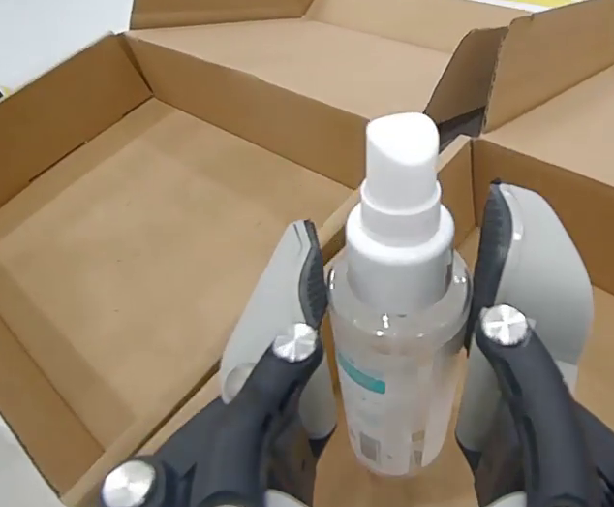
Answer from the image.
What's the camera depth reading for the spot at [264, 145]?
A: 67 centimeters
B: 36 centimeters
C: 124 centimeters

B: 36 centimeters

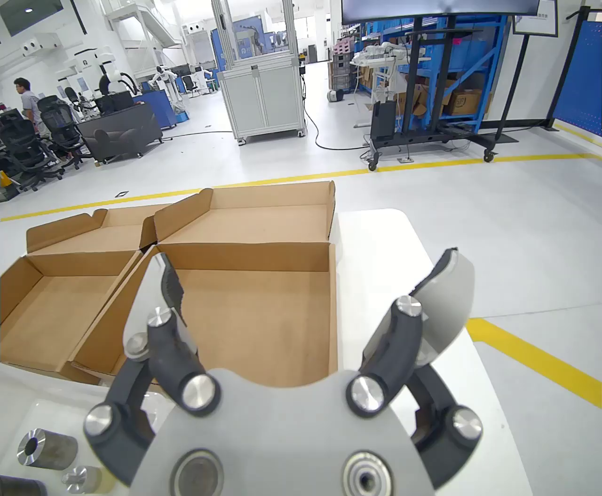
What's the camera depth reading for the spot at [145, 197]?
A: 96 centimeters
B: 186 centimeters
C: 361 centimeters
D: 50 centimeters

B: 186 centimeters

